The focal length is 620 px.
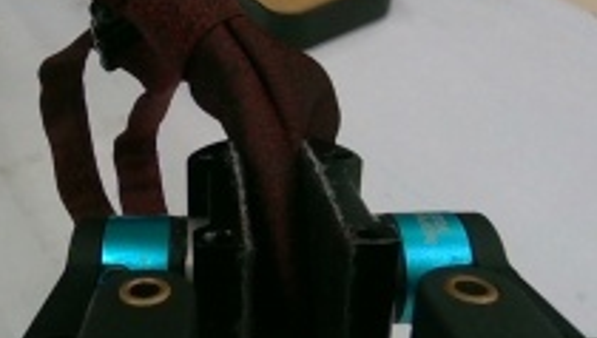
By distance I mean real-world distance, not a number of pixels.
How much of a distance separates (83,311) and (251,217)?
3.2 centimetres

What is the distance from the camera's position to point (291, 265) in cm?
9.5

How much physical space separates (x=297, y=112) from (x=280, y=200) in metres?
0.015

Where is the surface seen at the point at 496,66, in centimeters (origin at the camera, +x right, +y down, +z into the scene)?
(11.2, -5.9, 37.9)

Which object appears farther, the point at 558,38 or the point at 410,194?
the point at 558,38

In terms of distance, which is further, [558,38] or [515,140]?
[558,38]

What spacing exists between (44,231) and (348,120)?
0.167 m

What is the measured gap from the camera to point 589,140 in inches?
13.10

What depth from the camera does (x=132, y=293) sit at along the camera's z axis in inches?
2.64

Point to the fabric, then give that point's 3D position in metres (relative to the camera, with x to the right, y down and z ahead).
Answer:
(200, 12), at (-0.015, -0.024, 0.093)

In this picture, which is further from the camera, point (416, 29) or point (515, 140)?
point (416, 29)

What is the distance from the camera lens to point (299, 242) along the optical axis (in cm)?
9.6

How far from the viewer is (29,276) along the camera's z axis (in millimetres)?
255

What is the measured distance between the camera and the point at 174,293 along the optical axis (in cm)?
6.6

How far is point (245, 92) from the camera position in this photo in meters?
0.095

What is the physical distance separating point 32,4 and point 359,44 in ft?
0.772

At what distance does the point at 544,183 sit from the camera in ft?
1.018

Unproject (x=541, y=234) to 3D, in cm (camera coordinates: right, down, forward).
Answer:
(10.4, 2.8, 28.7)
